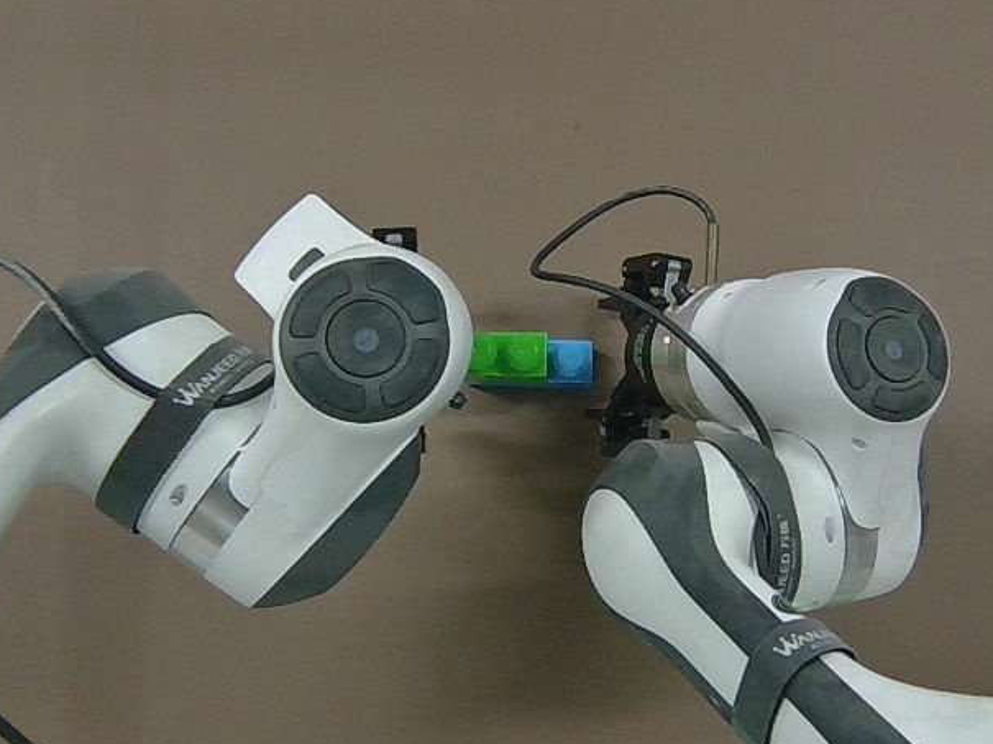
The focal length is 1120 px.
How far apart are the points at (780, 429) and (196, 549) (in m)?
0.30
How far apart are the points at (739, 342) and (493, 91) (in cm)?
39.5
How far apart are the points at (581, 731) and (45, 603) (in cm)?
41.0
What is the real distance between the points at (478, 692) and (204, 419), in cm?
42.3
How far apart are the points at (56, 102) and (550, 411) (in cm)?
45.7
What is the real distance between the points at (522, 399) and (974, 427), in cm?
34.2
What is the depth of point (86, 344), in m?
0.47
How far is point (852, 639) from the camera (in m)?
0.84
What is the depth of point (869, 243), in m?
0.87
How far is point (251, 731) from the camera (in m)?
0.83
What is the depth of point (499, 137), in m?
0.88
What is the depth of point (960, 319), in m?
0.86
